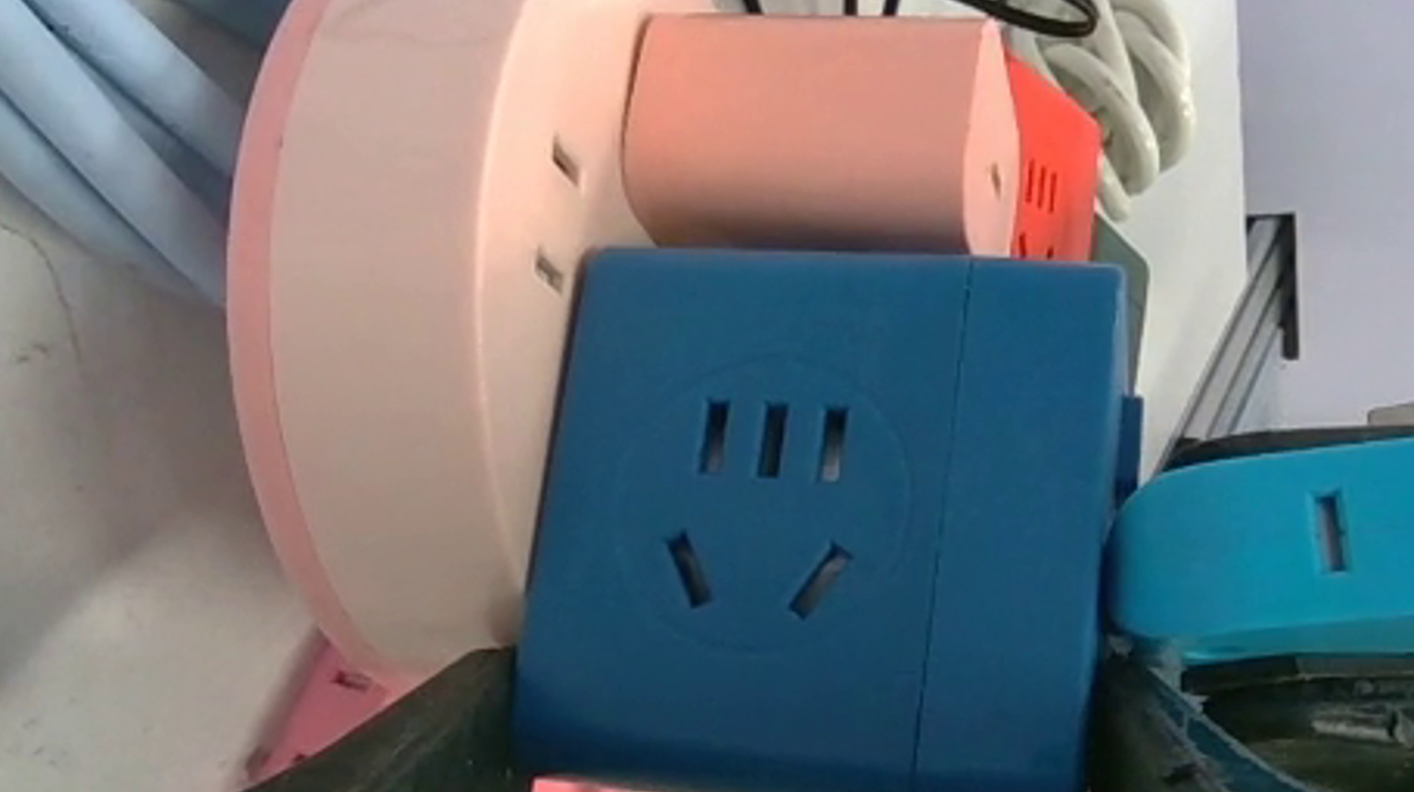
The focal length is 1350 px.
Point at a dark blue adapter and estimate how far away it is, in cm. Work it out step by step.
Pixel: (837, 448)
Edge pixels: (547, 485), (1099, 559)
Span in pixels = sqrt((1099 - 547)**2 + (559 - 485)**2) = 557 px
Physical span ~ 5.6 cm
Depth = focal length * physical span / span in pixels = 1350 * 5.6 / 557 = 13.6 cm
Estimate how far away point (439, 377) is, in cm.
12.7
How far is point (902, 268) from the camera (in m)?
0.137
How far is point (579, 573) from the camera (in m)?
0.135
